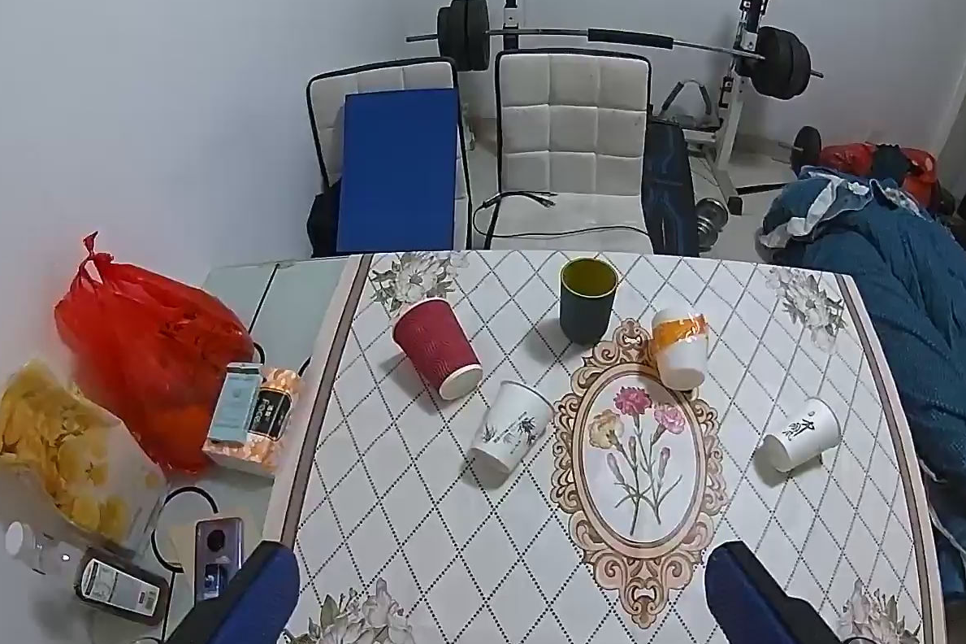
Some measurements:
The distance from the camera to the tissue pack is 23.0 inches.
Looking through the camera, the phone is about 21.1 inches away.
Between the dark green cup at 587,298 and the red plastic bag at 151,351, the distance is 22.1 inches.
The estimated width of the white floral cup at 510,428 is 2.5 inches.
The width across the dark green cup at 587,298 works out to 2.7 inches.
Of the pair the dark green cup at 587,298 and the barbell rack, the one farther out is the barbell rack.
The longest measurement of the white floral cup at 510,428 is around 3.9 inches.
